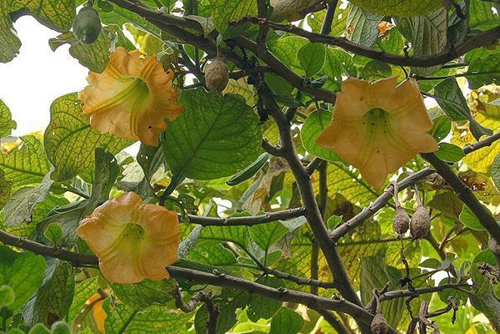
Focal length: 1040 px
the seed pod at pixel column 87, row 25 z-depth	1.28 m
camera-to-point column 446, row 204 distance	1.95 m
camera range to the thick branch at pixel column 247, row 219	1.58 m
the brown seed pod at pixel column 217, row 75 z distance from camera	1.29 m
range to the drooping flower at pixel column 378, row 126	1.46 m
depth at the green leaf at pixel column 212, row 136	1.46 m
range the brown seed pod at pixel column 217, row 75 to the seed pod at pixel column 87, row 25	0.17 m
